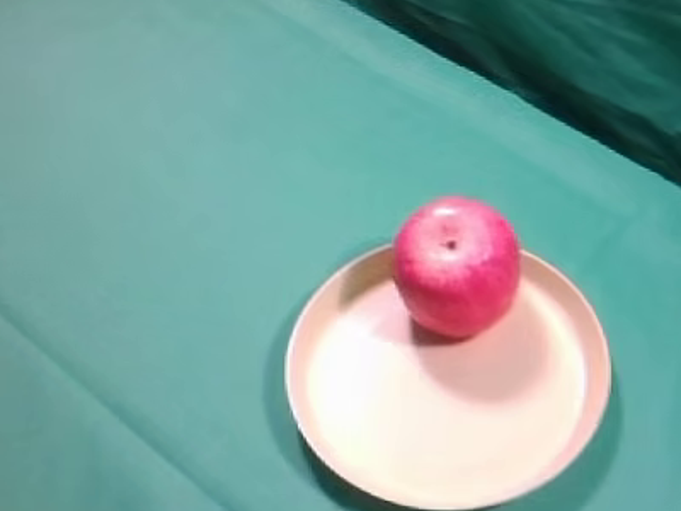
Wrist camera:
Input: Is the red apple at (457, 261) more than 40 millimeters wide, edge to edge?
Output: yes
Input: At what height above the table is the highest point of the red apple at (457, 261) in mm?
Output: 76
